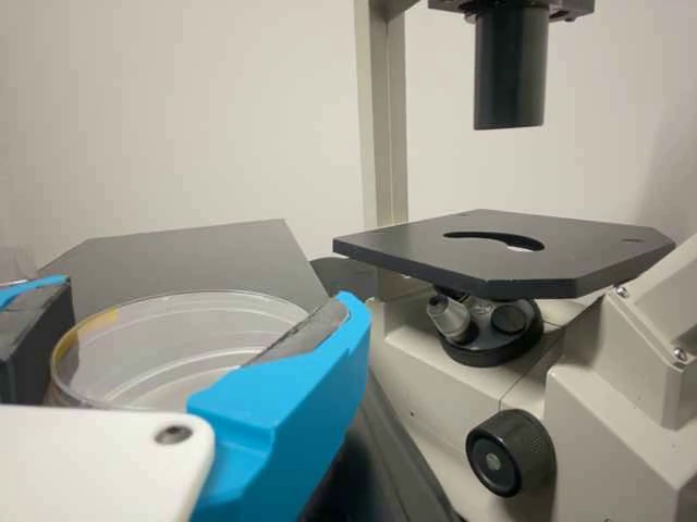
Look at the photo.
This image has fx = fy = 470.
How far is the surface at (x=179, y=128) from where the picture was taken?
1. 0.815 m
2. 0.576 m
1. 0.815 m
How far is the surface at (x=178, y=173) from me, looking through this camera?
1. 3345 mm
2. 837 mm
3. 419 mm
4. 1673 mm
2. 837 mm
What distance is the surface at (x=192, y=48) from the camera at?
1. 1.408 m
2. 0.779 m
2. 0.779 m
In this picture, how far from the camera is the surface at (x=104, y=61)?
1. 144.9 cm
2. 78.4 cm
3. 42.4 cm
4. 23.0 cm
2. 78.4 cm
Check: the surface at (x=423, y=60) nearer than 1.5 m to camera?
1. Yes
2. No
1. Yes
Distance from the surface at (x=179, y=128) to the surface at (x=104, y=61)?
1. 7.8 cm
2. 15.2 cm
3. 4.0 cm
2. 15.2 cm
